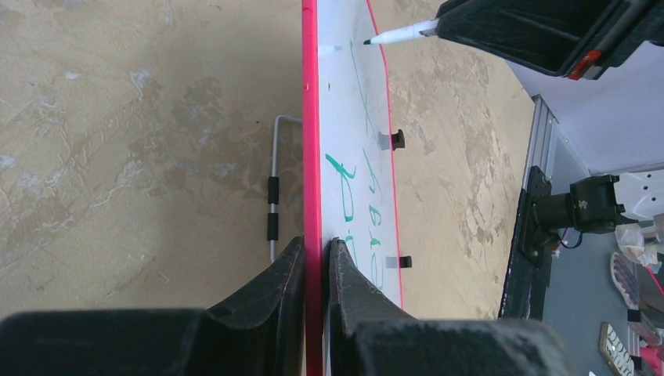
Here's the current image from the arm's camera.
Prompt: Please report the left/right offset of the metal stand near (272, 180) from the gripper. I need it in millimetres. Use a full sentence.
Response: The lateral move that lines the hand up with the metal stand near (272, 180) is 54 mm to the left.

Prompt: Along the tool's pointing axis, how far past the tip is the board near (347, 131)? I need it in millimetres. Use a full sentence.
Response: The approach depth from the fingertips to the board near (347, 131) is about 74 mm.

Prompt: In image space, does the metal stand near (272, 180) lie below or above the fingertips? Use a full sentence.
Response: In the image, the metal stand near (272, 180) is above the fingertips.

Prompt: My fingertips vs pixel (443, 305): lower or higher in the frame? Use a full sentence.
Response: The fingertips are higher in the frame.

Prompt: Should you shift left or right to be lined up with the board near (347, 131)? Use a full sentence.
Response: The lateral correction needed for the board near (347, 131) is to the right.

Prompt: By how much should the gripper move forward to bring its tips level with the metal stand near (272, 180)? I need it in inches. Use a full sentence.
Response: Depth-wise, along the approach, the metal stand near (272, 180) lies in front of the fingers by 5.7 in.

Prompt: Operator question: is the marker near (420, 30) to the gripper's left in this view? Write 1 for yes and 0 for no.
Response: 0

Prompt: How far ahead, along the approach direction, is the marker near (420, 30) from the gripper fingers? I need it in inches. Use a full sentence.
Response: The remaining forward travel before the fingers are even with the marker near (420, 30) is 5.5 in.

